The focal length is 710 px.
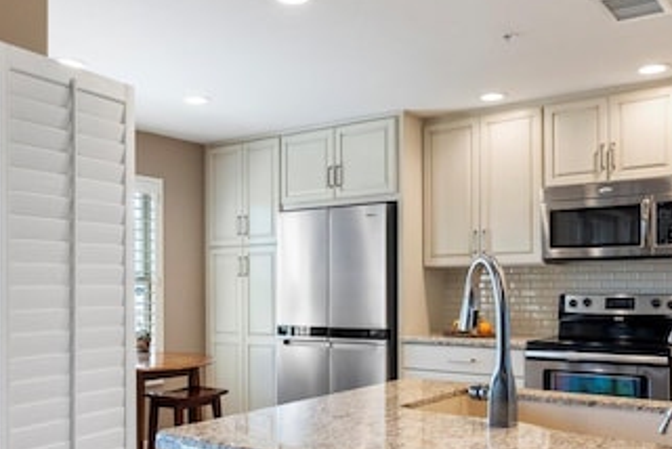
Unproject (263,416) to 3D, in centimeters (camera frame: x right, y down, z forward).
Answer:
(-17, 44, 157)

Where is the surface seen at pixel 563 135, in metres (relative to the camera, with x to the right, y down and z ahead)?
(1.30, -0.50, 4.17)

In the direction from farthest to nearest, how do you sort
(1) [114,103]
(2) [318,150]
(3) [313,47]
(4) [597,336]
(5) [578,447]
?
(2) [318,150] > (4) [597,336] > (3) [313,47] > (1) [114,103] > (5) [578,447]

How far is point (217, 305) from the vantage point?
17.5 ft

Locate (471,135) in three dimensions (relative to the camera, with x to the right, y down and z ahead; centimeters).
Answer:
(84, -54, 449)

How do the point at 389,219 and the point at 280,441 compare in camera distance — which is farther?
the point at 389,219

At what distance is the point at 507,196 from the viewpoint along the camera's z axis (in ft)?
14.2

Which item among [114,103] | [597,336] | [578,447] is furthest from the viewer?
[597,336]

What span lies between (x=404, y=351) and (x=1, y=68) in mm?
2896

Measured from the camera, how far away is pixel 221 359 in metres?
5.28

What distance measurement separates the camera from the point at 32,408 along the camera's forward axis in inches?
86.4

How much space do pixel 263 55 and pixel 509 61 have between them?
3.92ft

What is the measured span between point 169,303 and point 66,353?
9.24 ft

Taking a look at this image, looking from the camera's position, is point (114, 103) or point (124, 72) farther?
point (124, 72)

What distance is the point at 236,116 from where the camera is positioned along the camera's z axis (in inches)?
182

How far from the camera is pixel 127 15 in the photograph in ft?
9.67

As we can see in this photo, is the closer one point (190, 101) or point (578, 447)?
point (578, 447)

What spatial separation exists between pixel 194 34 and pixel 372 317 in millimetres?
2085

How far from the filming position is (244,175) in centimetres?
523

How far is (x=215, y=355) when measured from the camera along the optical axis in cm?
534

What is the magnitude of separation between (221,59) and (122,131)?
101 cm

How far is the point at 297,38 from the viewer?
10.6ft

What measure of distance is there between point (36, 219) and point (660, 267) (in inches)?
132
